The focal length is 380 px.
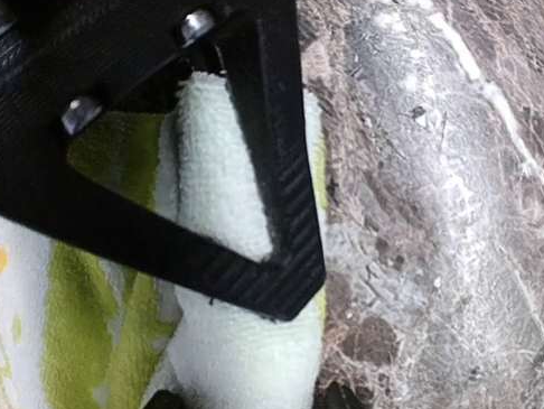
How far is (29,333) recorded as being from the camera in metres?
0.095

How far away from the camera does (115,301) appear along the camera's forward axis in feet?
0.331

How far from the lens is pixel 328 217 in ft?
0.356

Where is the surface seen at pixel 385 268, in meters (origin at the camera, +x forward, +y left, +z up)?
(0.107, -0.033, -0.018)

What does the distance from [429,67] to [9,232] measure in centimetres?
14.0

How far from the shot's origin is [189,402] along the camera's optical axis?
8.5 cm

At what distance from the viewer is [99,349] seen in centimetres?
9.9

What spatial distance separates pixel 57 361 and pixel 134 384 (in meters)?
0.025

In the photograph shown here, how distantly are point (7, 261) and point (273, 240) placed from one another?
8.8 centimetres

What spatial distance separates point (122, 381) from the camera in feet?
0.315

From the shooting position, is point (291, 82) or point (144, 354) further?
point (144, 354)

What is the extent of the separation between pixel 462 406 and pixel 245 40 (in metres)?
0.123

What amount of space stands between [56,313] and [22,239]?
0.084ft

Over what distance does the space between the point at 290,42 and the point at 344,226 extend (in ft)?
0.197

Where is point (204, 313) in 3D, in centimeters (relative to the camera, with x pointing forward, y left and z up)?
(8.3, 1.5, -2.4)

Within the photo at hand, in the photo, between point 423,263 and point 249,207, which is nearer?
point 249,207

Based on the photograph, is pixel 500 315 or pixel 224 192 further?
pixel 500 315

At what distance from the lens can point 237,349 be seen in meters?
0.082

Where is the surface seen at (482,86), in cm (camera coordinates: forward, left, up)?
(10.2, -6.5, 3.5)

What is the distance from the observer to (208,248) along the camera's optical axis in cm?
6.5

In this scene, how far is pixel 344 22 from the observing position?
0.107 meters
